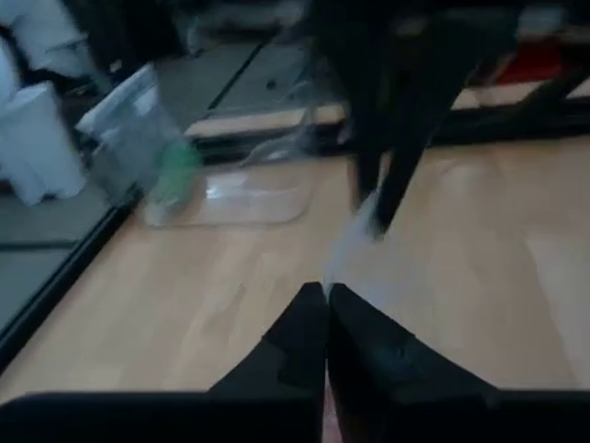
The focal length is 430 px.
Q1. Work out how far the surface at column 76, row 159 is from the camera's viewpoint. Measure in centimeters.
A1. 247.4 centimeters

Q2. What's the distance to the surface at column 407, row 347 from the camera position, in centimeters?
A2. 7.1 centimeters

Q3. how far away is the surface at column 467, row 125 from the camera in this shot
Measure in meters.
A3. 0.562 meters

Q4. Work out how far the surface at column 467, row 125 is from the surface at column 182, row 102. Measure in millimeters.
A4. 3196 millimeters

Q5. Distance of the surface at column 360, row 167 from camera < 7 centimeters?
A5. no

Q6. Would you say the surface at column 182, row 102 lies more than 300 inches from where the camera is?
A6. no

